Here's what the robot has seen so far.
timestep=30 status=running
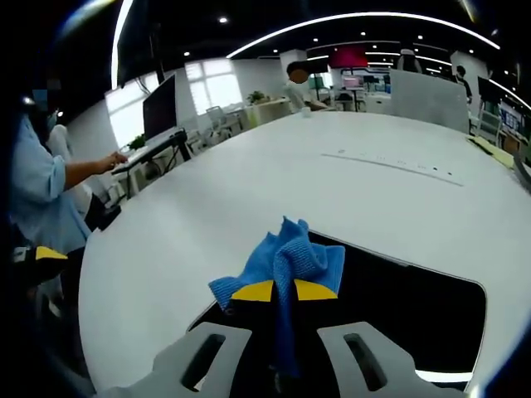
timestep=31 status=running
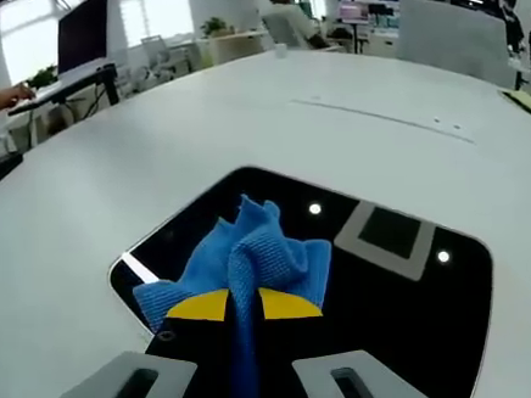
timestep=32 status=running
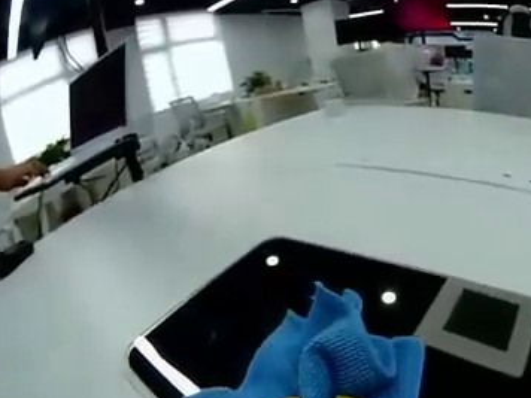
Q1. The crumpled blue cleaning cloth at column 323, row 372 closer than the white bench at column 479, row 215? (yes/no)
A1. Yes.

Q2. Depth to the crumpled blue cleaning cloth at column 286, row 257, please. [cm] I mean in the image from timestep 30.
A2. 11.5

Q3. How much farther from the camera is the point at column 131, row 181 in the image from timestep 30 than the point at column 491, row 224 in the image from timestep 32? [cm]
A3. 109.1

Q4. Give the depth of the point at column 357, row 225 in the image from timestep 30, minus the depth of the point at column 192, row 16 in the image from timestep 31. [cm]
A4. -411.4

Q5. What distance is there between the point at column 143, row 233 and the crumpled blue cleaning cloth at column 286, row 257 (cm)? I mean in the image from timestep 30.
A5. 28.4

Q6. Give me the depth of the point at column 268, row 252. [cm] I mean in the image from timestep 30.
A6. 13.4

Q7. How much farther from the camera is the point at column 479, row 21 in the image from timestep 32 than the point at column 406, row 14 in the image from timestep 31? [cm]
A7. 379.7

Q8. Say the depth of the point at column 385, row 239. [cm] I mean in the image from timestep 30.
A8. 14.7

